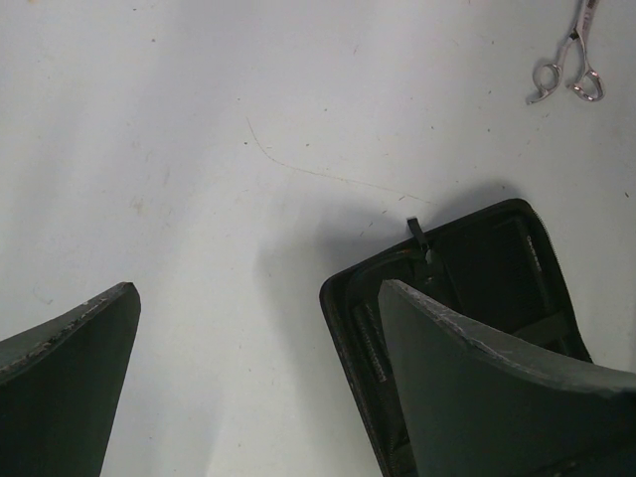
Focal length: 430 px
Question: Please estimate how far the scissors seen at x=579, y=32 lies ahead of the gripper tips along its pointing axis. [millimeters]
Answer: 303

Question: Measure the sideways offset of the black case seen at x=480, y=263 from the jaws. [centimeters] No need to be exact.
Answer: 18 to the right

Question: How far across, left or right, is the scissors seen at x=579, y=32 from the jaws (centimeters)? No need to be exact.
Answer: 29 to the right

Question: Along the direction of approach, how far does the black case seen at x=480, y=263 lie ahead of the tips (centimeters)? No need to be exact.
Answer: 12

